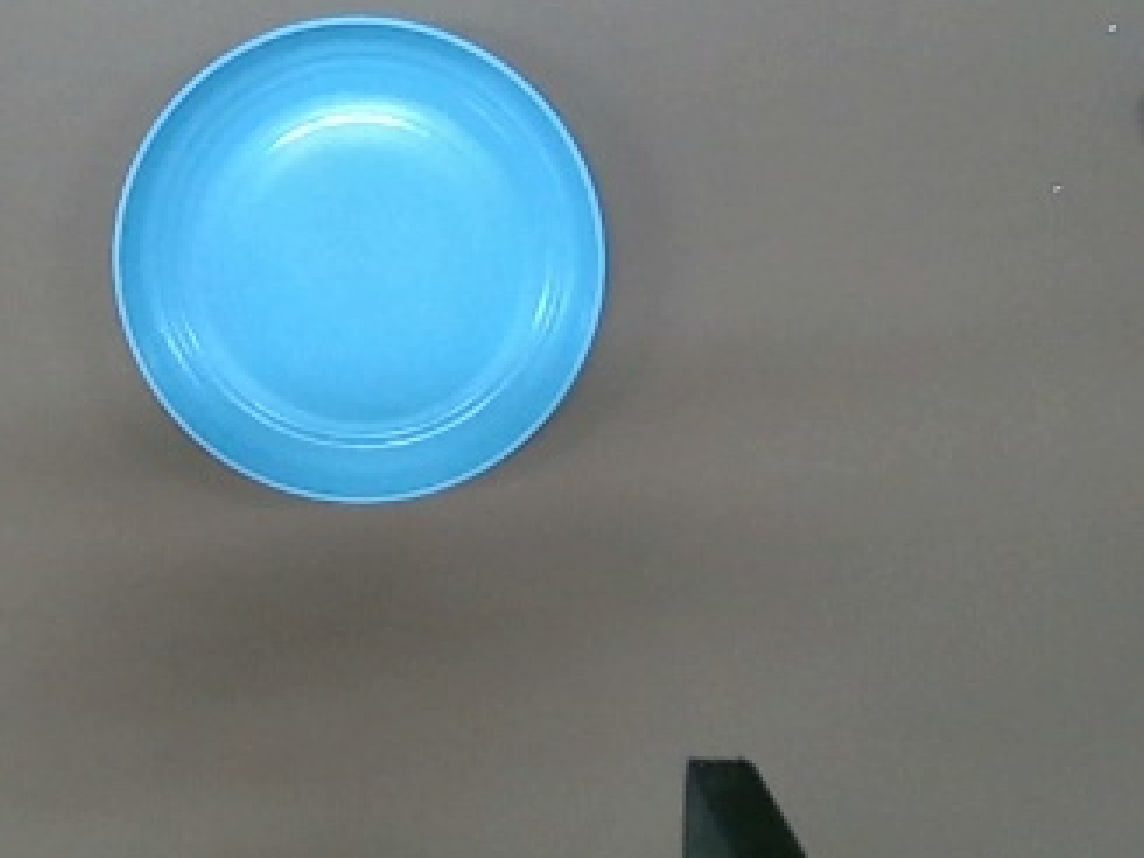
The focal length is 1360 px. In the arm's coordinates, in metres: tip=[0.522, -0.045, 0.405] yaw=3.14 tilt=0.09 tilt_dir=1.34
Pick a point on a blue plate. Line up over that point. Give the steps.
Blue plate: at (358, 229)
Where the gripper would land: (369, 261)
Gap right in the image ≈ -0.004 m
Gap up in the image ≈ 0.013 m
Image right, in the arm's axes = (cos(yaw), sin(yaw)) = (cos(3.14), sin(3.14)) = (-1.000, 0.002)
Image up, in the arm's axes = (-sin(yaw), cos(yaw)) = (-0.002, -1.000)
Move = gap right × image right + gap up × image up = -0.004 × (-1.000, 0.002) + 0.013 × (-0.002, -1.000) = (0.004, -0.013) m
Target = tip + move = (0.522, -0.045) + (0.004, -0.013) = (0.526, -0.058) m
Length of the move = √(0.004² + (-0.013)²) = 0.014 m
Lined up already (within 0.02 m)? 0.014 < 0.02, so yes
